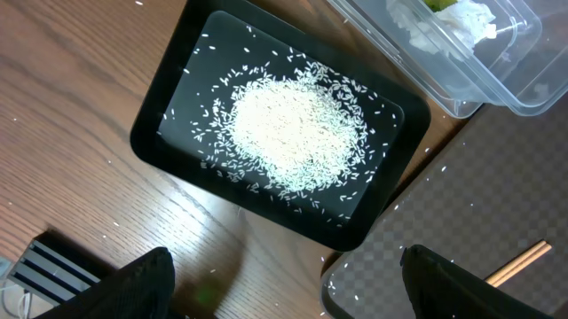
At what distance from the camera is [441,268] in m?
0.072

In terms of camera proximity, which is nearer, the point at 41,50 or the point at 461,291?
the point at 461,291

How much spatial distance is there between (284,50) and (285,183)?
0.498ft

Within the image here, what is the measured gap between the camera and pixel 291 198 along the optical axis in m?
0.346

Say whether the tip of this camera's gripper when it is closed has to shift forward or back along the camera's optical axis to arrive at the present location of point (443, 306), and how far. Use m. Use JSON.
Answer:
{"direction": "back", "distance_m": 0.023}

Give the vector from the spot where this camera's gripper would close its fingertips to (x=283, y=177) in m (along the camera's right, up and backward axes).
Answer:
(-0.002, 0.013, -0.246)

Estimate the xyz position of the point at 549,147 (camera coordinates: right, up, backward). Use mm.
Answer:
(322, 15, -348)

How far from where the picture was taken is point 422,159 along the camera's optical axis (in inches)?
13.63

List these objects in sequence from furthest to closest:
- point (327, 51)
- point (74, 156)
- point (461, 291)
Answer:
point (74, 156)
point (327, 51)
point (461, 291)

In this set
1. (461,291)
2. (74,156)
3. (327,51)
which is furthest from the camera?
(74,156)

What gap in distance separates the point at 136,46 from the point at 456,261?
1.522 feet

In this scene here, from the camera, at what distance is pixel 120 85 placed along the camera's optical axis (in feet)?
1.046

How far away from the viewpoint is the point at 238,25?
1.026 ft

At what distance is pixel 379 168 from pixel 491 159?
139 mm

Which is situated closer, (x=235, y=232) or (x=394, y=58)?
(x=394, y=58)

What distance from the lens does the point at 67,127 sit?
12.73 inches

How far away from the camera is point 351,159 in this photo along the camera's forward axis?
0.341 metres

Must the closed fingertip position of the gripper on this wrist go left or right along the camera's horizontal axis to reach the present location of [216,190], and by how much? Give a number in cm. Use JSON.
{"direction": "left", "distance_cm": 7.8}

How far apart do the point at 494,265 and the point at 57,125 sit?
1.840ft

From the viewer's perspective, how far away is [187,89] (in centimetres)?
32.1

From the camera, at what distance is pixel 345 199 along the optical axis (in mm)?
349

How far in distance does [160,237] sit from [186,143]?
123 mm

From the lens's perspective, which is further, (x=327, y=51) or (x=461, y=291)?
(x=327, y=51)

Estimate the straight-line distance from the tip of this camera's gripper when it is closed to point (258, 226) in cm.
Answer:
26.4

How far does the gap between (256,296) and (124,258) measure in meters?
0.170

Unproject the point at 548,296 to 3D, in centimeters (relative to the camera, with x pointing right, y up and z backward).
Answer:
(35.1, -18.2, -38.1)

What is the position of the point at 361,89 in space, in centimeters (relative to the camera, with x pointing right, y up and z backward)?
(8.6, 8.0, -32.9)
